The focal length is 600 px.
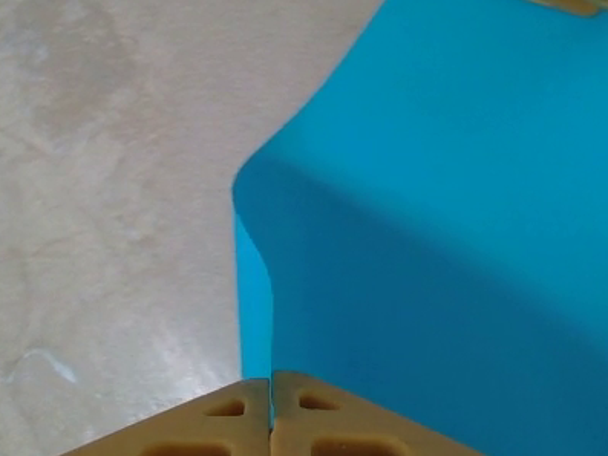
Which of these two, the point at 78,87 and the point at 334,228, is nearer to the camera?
the point at 334,228

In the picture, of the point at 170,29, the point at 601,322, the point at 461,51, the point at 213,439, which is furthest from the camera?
the point at 170,29

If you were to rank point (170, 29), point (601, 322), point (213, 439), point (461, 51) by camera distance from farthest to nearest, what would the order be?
point (170, 29)
point (461, 51)
point (601, 322)
point (213, 439)

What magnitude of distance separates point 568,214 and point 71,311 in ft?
0.427

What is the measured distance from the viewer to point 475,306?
0.127 m

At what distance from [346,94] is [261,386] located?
0.084m

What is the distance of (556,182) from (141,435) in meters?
0.094

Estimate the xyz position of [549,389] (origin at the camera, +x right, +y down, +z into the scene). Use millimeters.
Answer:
(46, 30, 118)

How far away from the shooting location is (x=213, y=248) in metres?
0.155

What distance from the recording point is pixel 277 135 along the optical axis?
0.506 feet

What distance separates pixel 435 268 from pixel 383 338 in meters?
0.019

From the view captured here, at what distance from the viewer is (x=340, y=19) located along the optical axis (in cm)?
15.5

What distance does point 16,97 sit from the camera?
0.653ft

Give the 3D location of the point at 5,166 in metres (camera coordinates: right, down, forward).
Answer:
(-0.099, -0.020, 0.193)

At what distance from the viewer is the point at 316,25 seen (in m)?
0.157

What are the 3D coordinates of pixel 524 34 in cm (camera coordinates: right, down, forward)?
(4.9, -4.3, 13.4)

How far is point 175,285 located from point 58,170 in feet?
0.196

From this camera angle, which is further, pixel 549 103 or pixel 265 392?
pixel 549 103

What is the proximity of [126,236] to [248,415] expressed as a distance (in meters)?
0.100

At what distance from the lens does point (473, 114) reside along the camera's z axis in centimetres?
13.4

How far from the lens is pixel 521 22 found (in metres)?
0.134

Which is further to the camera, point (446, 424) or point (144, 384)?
point (144, 384)

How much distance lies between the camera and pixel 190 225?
0.159 meters
